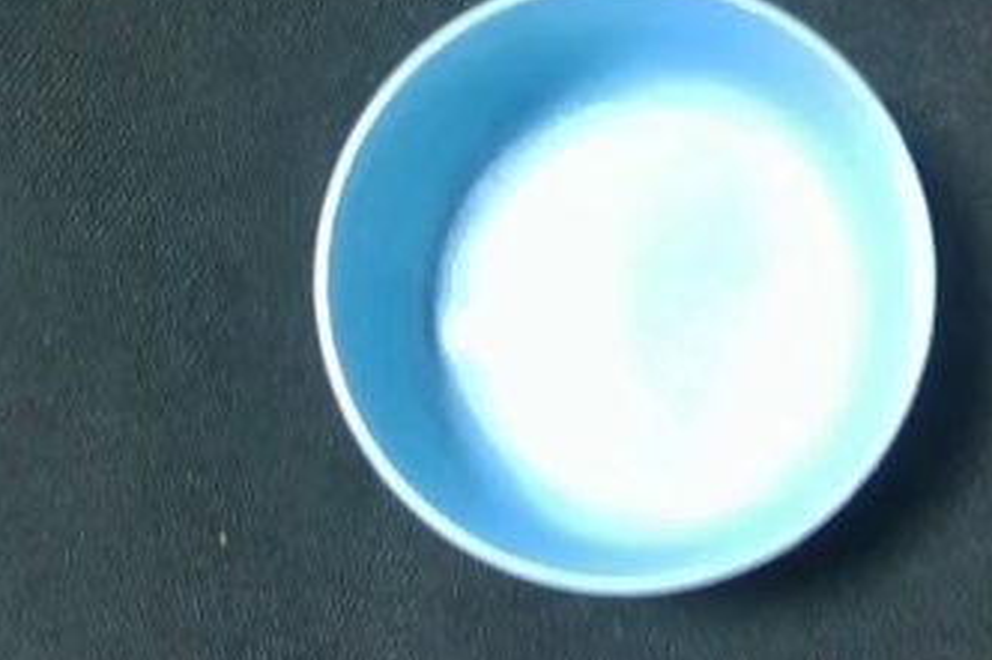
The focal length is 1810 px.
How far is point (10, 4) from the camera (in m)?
0.412
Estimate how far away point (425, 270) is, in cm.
38.4
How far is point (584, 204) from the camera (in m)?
0.385
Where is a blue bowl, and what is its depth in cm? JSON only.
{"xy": [622, 243], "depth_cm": 38.3}
